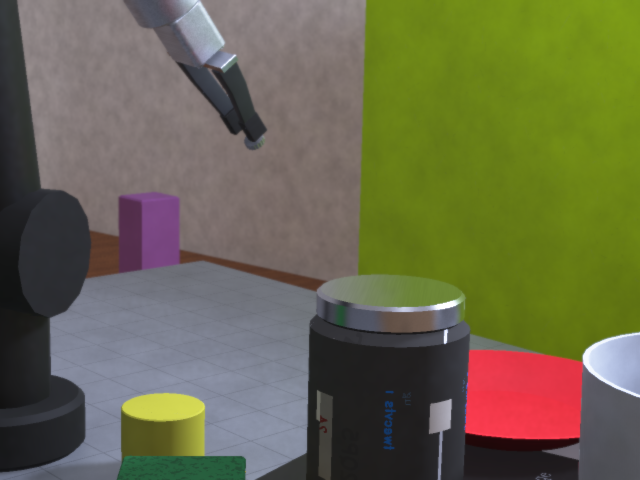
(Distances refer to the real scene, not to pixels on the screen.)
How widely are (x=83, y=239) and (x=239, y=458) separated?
191 mm

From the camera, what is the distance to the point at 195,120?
4.666 meters

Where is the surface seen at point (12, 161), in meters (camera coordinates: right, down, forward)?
(-0.186, -0.048, 0.704)

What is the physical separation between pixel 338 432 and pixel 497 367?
32.0 cm

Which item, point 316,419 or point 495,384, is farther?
point 495,384

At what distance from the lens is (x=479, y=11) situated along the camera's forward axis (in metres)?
1.359

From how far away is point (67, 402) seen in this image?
0.751 meters

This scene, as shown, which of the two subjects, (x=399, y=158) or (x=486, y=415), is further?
(x=399, y=158)

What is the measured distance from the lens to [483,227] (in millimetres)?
1391

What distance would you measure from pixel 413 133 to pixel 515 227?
19.2 centimetres

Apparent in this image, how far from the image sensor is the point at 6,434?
71.7cm

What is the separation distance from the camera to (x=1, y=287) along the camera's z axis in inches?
27.76

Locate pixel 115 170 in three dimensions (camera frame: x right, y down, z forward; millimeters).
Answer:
(-885, -301, 5035)

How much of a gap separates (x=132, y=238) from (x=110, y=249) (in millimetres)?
2109

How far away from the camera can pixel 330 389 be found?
0.622 meters

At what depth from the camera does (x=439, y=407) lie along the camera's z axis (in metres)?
0.618
